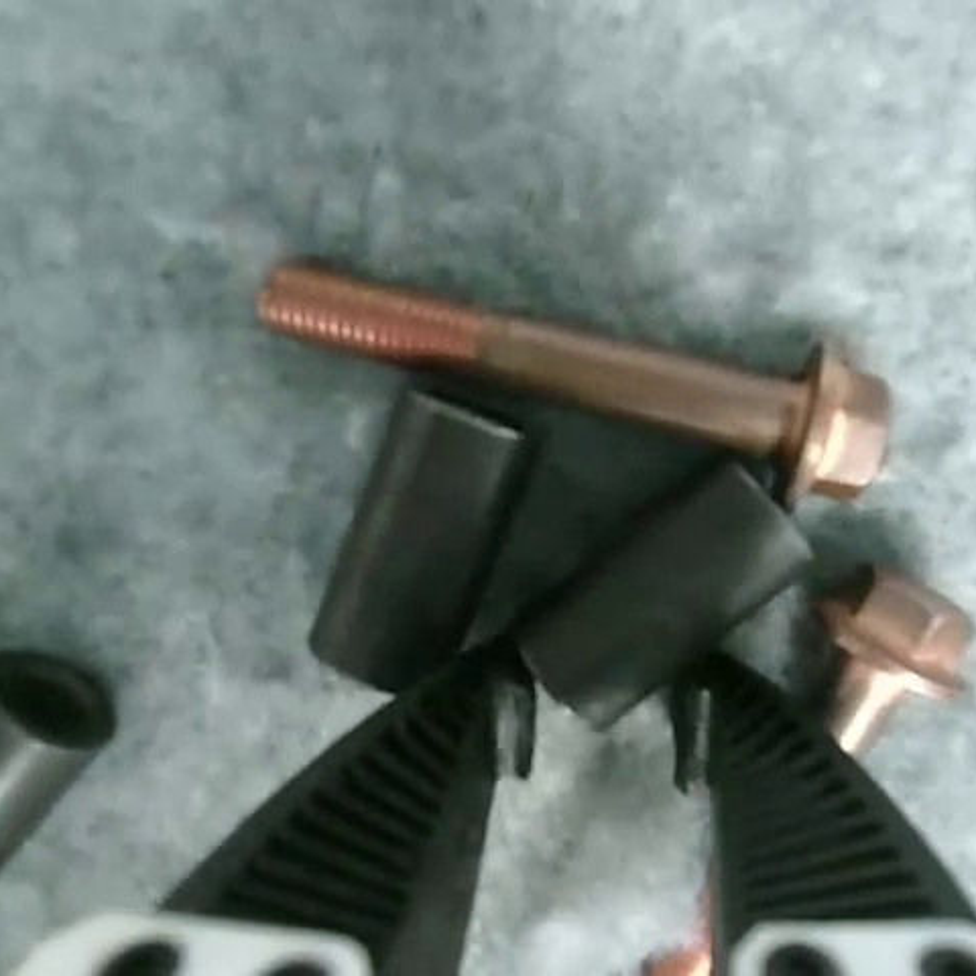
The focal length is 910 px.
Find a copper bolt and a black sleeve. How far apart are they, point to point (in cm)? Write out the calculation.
Copper bolt: at (582, 375), depth ≈ 11.5 cm
Black sleeve: at (659, 592), depth ≈ 11.6 cm
Offset in the image plane ≈ 2.9 cm
Depth offset = 11.6 − 11.5 = 0.1 cm
Total distance = √(offset in the image plane² + depth offset²) = √(2.9² + 0.1²) = 2.9 cm
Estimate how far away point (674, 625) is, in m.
0.117
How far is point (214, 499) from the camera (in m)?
0.128
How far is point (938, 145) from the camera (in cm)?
11.7
